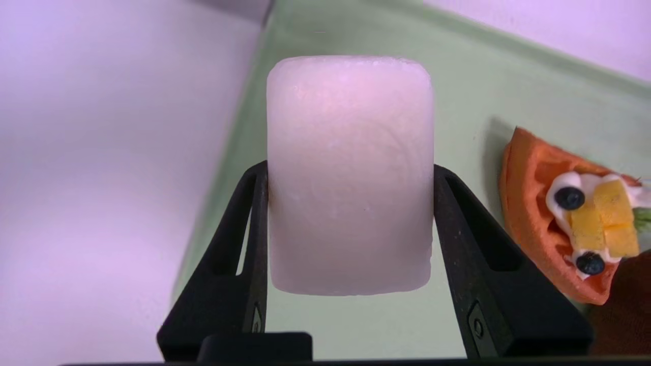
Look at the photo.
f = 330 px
<question>If I'm looking through this camera, how far away is point (50, 55)? I need it in centimetres. Leave out the unit.</question>
<answer>21.9</answer>
<question>What is the distance between the camera and point (155, 147)? I need it in centimetres. Leave out the unit.</question>
<answer>22.1</answer>
<question>Estimate how far from the lens point (363, 99) is. I need it in centimetres. Leave out the unit.</question>
<answer>12.1</answer>
<question>What distance separates point (450, 140) from the camera? I need it in centimetres. Leave out the unit.</question>
<answer>22.4</answer>
<question>dist point (50, 55) to point (546, 33)? I need it in centimetres. Leave out the unit.</question>
<answer>34.3</answer>
<question>distance camera point (78, 46)
I need it in centimetres. Leave out the unit.</question>
<answer>22.0</answer>
<question>Let me know the depth of point (39, 122). I need it in centimetres. Leave out the unit.</question>
<answer>21.9</answer>
